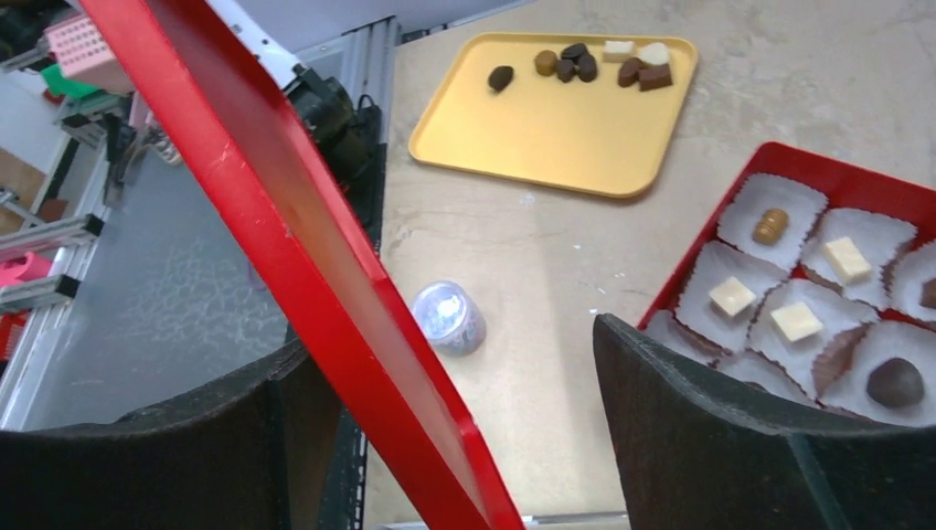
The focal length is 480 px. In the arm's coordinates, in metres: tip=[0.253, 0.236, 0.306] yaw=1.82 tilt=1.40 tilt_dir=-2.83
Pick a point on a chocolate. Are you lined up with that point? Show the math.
Chocolate: at (895, 380)
Going straight down, the gripper lands at: (590, 452)
Offset right in the image ≈ 0.220 m
Offset up in the image ≈ 0.035 m
Image right, in the arm's axes = (cos(yaw), sin(yaw)) = (cos(1.82), sin(1.82)) = (-0.247, 0.969)
Image up, in the arm's axes = (-sin(yaw), cos(yaw)) = (-0.969, -0.247)
Move = offset right × image right + offset up × image up = 0.220 × (-0.247, 0.969) + 0.035 × (-0.969, -0.247) = (-0.088, 0.205) m
Target = tip + move = (0.253, 0.236) + (-0.088, 0.205) = (0.165, 0.441) m
Length of the move = √((-0.088)² + 0.205²) = 0.223 m
Lined up (within 0.02 m)? 0.223 ≥ 0.02, so no
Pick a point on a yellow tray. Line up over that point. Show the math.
Yellow tray: at (576, 135)
Going straight down, the gripper lands at: (590, 452)
Offset right in the image ≈ 0.023 m, ignoring height (the point only appears left of the landing spot because of the viewpoint)
Offset up in the image ≈ 0.338 m
Image right, in the arm's axes = (cos(yaw), sin(yaw)) = (cos(1.82), sin(1.82)) = (-0.247, 0.969)
Image up, in the arm's axes = (-sin(yaw), cos(yaw)) = (-0.969, -0.247)
Move = offset right × image right + offset up × image up = 0.023 × (-0.247, 0.969) + 0.338 × (-0.969, -0.247) = (-0.333, -0.061) m
Target = tip + move = (0.253, 0.236) + (-0.333, -0.061) = (-0.080, 0.175) m
Length of the move = √((-0.333)² + (-0.061)²) = 0.339 m
Lined up to begin with (within 0.02 m)? 0.339 ≥ 0.02, so no
